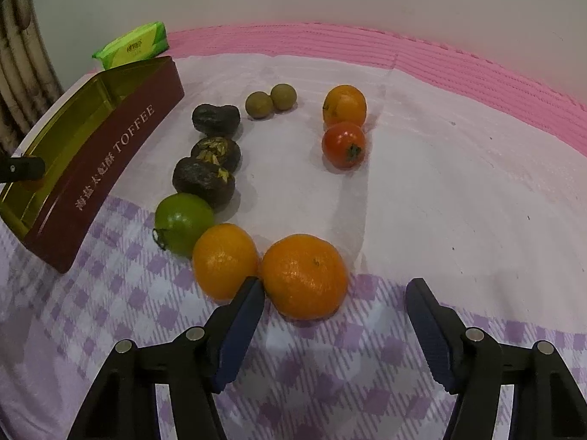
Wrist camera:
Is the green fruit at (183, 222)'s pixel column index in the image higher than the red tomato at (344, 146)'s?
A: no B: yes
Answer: A
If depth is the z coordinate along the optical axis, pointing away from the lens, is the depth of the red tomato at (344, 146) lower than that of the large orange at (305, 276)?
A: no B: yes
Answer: A
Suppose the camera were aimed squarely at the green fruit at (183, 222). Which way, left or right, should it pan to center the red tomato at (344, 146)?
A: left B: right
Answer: B
